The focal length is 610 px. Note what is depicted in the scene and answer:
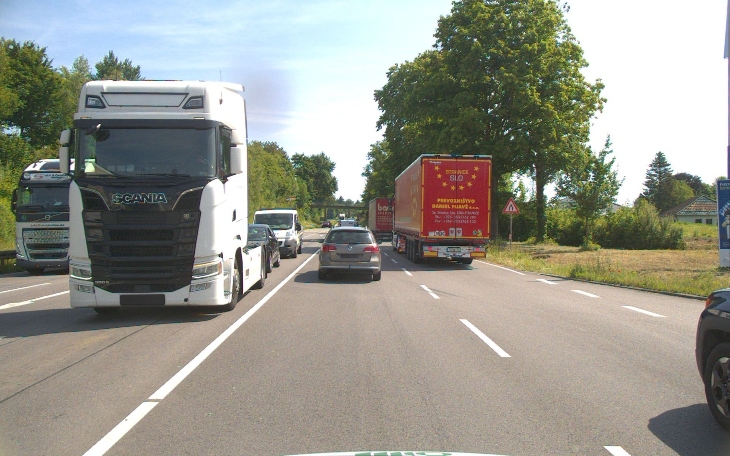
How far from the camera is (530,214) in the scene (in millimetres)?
47961

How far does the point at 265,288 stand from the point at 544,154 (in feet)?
88.6

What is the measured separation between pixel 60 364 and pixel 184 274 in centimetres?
296

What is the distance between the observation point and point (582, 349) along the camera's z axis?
7936 millimetres

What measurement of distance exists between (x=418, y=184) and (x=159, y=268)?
50.5ft

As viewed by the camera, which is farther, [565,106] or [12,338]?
[565,106]

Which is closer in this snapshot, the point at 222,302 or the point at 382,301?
the point at 222,302

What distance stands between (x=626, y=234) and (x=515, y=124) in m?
13.8

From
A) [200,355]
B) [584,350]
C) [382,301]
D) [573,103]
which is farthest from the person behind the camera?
[573,103]

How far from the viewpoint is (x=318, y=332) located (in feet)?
29.0

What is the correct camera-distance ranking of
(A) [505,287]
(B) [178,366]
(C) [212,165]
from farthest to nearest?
1. (A) [505,287]
2. (C) [212,165]
3. (B) [178,366]

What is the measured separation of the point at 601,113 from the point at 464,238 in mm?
24584

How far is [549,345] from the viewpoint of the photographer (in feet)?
26.7

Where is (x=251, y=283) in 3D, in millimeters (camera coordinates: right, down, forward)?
(-2383, 1122, 12197)

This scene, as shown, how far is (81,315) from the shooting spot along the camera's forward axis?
10.5 metres

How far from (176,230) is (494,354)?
16.9 ft

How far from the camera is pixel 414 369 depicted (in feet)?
21.5

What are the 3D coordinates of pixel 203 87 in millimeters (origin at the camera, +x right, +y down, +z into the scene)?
(-2671, -2081, 9796)

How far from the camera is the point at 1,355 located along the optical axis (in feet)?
24.4

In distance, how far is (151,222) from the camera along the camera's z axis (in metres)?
9.49

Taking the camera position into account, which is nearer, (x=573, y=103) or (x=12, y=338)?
(x=12, y=338)

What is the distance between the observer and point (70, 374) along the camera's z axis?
621 centimetres

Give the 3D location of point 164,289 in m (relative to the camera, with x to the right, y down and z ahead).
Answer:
(-3.22, 0.97, 9.57)
